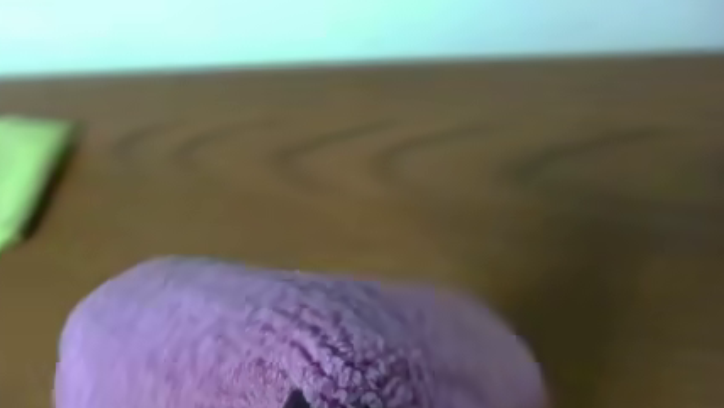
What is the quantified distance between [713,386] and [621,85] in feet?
0.713

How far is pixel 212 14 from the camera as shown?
52.0 cm

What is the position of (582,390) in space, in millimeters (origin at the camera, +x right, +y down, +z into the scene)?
(131, 111, 332)

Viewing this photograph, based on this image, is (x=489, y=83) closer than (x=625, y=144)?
No

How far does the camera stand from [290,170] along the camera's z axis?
1.572ft

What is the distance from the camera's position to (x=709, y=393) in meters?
0.313

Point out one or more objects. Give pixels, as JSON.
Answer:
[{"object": "purple cloth", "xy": [293, 352]}]

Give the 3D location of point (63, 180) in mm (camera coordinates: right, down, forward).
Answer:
(-322, -26, 570)

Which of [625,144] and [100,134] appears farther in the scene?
[100,134]

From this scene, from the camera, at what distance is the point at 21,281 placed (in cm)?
52.0

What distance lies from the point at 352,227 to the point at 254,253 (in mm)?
86

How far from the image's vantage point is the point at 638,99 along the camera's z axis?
41.2cm

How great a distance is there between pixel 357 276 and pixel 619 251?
177 millimetres

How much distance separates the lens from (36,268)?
52.1cm

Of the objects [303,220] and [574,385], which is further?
[303,220]

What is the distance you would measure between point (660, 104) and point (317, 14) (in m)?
0.279

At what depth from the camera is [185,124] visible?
55.1 centimetres

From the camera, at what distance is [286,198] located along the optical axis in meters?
0.466
